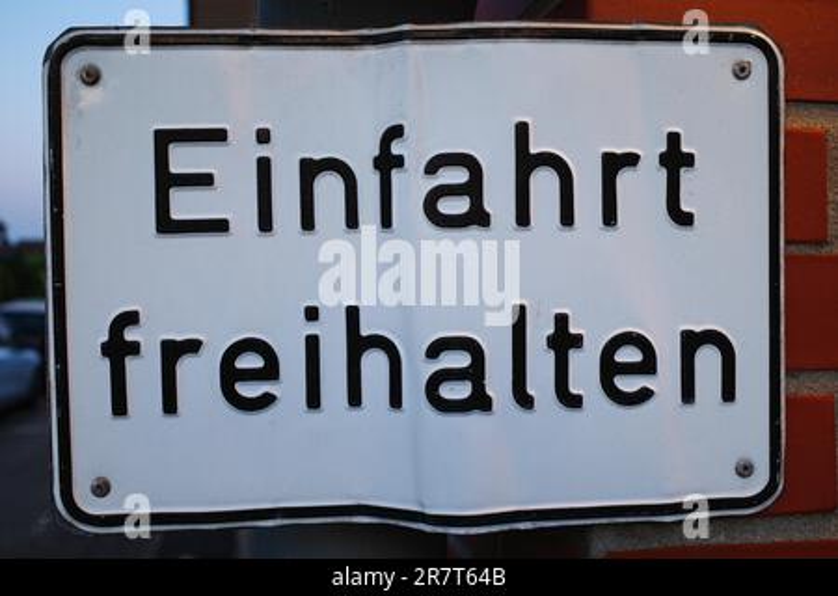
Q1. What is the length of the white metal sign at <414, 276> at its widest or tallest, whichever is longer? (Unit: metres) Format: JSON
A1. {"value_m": 0.376}

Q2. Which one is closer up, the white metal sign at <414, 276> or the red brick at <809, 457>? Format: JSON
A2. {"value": "white metal sign"}

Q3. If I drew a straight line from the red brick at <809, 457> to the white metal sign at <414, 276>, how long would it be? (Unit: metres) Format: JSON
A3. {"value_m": 0.283}

